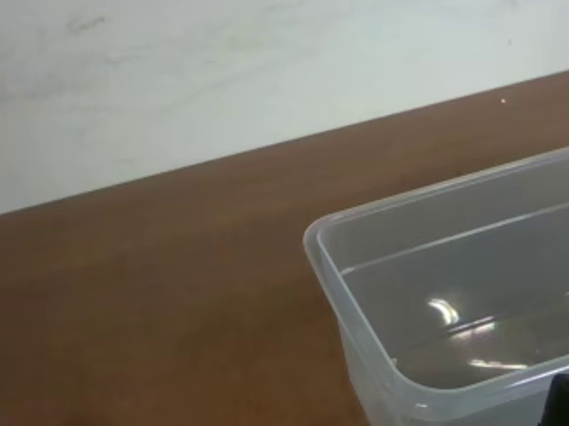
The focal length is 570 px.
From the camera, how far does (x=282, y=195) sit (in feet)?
1.735

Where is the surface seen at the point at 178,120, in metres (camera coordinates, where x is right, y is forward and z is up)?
(-0.113, 0.596, 0.098)

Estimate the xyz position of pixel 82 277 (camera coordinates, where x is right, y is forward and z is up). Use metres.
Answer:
(-0.167, 0.465, -0.053)

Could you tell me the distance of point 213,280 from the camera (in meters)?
0.431

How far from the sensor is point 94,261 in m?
0.483

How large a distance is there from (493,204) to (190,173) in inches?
14.52

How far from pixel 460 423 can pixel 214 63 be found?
0.466 metres

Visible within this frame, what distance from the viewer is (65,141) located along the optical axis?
57.9 cm

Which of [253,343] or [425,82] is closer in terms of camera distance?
[253,343]

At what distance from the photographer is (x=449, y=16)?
0.611m

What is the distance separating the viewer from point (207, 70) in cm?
57.9

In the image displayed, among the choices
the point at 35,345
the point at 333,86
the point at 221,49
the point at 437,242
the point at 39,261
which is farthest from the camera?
the point at 333,86

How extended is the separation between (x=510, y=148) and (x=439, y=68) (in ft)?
0.497

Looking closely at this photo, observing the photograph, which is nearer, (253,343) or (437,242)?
(437,242)

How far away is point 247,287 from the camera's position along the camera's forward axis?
16.32 inches

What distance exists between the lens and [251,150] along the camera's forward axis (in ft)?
2.069

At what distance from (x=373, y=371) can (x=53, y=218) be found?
0.459 metres

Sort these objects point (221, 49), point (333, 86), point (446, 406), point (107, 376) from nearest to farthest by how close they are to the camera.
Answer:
1. point (446, 406)
2. point (107, 376)
3. point (221, 49)
4. point (333, 86)

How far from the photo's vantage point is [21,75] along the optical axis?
0.540m

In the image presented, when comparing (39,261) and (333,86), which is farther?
(333,86)

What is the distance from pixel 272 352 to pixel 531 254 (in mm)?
166

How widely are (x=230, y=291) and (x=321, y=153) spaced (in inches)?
8.94

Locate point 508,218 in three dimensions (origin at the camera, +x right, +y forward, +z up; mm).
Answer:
(125, 317, -3)
